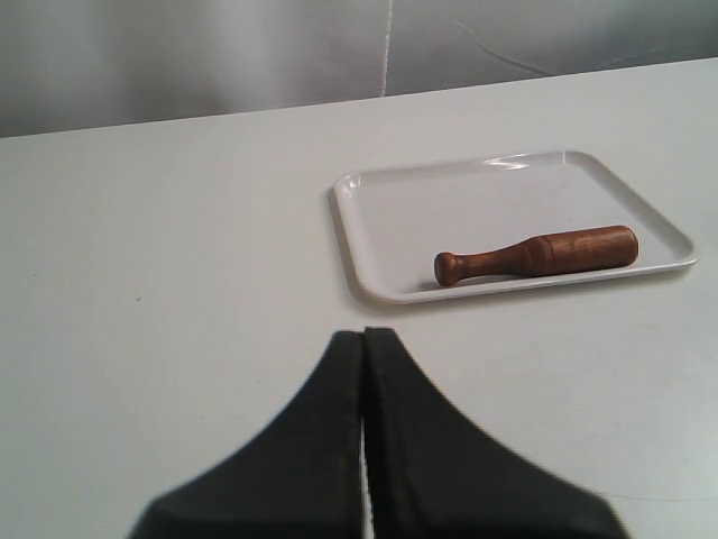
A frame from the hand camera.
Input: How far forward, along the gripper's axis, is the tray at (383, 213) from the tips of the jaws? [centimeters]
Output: 35.1 cm.
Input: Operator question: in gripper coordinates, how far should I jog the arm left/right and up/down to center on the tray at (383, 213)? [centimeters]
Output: Right 2.1 cm and down 6.9 cm.
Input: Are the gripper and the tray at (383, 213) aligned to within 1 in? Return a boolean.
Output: False
